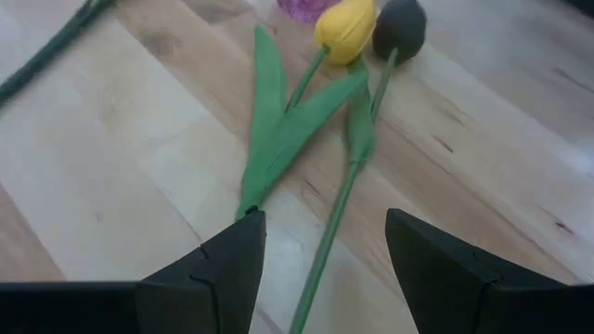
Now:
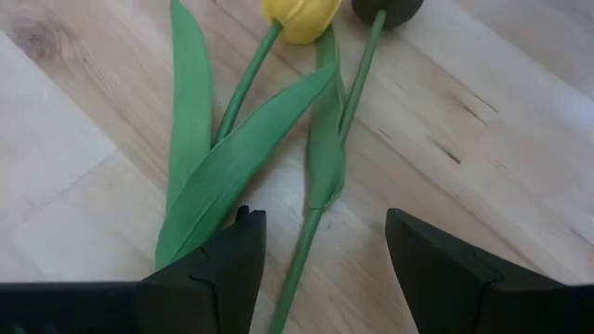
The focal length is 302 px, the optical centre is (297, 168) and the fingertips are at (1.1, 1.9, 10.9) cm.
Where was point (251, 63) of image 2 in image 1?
[308, 71]
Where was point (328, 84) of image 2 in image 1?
[359, 88]
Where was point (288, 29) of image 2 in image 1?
[334, 49]
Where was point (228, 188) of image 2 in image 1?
[293, 143]
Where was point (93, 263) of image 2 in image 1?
[194, 186]
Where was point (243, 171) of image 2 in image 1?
[309, 128]
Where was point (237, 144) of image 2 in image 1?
[304, 111]
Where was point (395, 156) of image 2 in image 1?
[408, 143]
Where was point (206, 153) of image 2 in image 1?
[282, 116]
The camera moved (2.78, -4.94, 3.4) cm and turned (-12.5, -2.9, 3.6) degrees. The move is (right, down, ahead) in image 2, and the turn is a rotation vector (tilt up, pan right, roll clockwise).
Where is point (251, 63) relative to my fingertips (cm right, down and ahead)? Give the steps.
Same point in image 1: (308, 71)
Lens distortion: small
Corrected for the turn = (308, 71) rotated by (12.5, 2.9, -3.6) degrees = (316, -10)
Shift in y = -10 - 63 = -73 px
Pixels from centre = -10 - 168 = -178 px
Depth = (focal length * move down - pixels from centre * move ahead) / shift = (302 * (-4.94) - (-178) * 3.4) / (-73) = (-1491.88 - (-605.2)) / (-73) = -886.68 / (-73) = 12.1 cm
Right of the camera = (x - centre x) * depth / focal length = (251 - 297) * 12.1 / 302 = -1.8 cm
Down from the camera = (y - centre y) * depth / focal length = (63 - 168) * 12.1 / 302 = -4.2 cm
From the fingertips = (right, down, depth) - fingertips = (-1.8, -4.2, 12.1) - (1.1, 1.9, 10.9) = (-2.9, -6.1, 1.2) cm
Is that point where the fingertips would close? no
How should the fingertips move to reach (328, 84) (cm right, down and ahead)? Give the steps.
Same point in image 1: (359, 88)
Lens distortion: small
Corrected for the turn = (359, 88) rotated by (12.5, 2.9, -3.6) degrees = (374, 6)
Shift in y = 6 - 84 = -78 px
Pixels from centre = 6 - 168 = -162 px
Depth = (focal length * move down - pixels from centre * move ahead) / shift = (302 * (-4.94) - (-162) * 3.4) / (-78) = (-1491.88 - (-550.8)) / (-78) = -941.08 / (-78) = 12.1 cm
Right of the camera = (x - centre x) * depth / focal length = (328 - 297) * 12.1 / 302 = 1.2 cm
Down from the camera = (y - centre y) * depth / focal length = (84 - 168) * 12.1 / 302 = -3.4 cm
From the fingertips = (right, down, depth) - fingertips = (1.2, -3.4, 12.1) - (1.1, 1.9, 10.9) = (0.1, -5.3, 1.2) cm
Is that point where the fingertips would close? no
